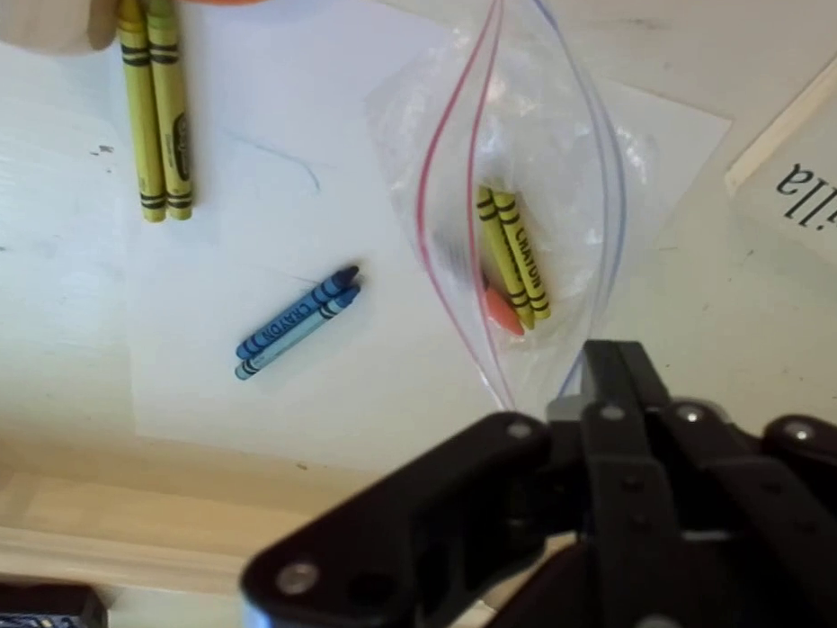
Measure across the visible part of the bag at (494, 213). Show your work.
Actual size ≈ 9.6 cm
Opposite edges: (416, 256), (618, 147)
Apparent size = √((618 - 416)² + (256 - 147)²) = 230 px
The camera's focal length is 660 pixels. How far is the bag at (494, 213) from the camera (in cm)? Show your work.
Depth = focal length × actual size / apparent size = 660 × 9.6 / 230 = 27.5 cm
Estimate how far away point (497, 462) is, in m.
0.110
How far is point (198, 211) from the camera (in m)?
0.271
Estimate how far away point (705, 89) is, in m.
0.234
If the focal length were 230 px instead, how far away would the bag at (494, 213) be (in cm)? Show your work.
Depth = focal length × actual size / apparent size = 230 × 9.6 / 230 = 9.6 cm
